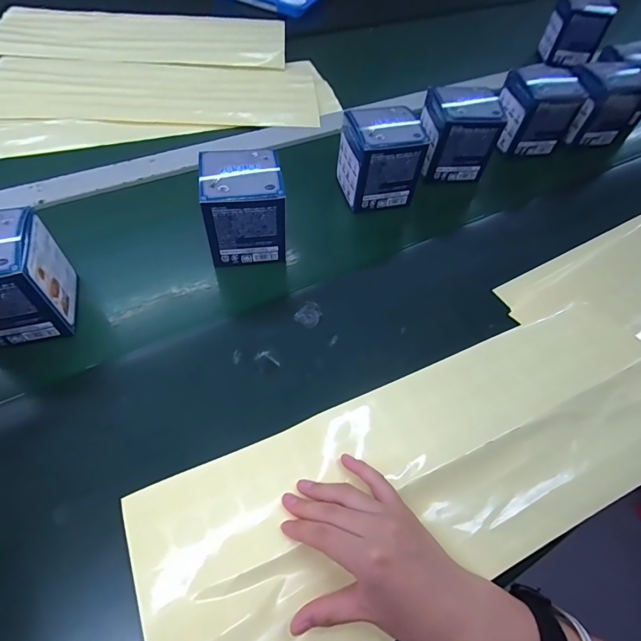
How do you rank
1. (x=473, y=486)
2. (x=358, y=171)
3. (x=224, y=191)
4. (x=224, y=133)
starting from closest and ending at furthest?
(x=473, y=486) → (x=224, y=191) → (x=358, y=171) → (x=224, y=133)

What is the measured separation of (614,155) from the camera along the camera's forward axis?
668 mm

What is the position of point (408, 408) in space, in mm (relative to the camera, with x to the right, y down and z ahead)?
(80, 80, 354)

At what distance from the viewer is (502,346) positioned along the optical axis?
38.2 cm

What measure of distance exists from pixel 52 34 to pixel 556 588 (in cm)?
172.5

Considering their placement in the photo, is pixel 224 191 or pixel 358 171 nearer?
pixel 224 191

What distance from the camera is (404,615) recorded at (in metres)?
0.241

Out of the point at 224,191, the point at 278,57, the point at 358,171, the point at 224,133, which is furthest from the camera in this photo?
the point at 278,57

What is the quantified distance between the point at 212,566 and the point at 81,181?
475 millimetres

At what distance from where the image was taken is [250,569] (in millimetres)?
282

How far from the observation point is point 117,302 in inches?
20.85

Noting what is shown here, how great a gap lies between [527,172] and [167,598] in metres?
0.760

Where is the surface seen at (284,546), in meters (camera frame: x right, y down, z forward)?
(-0.027, 0.167, 0.289)

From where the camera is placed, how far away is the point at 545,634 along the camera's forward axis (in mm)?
258

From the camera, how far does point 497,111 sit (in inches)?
19.07

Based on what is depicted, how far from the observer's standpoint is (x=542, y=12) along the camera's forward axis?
76.4cm

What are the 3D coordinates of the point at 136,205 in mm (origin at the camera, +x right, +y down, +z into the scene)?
(-239, -150, 508)

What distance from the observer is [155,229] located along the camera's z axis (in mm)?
523

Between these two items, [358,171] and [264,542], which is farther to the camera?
[358,171]

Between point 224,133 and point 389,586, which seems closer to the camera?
point 389,586

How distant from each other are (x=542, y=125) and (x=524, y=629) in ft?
1.944

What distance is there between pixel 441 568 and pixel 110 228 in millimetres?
516

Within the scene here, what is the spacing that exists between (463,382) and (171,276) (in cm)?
40.3
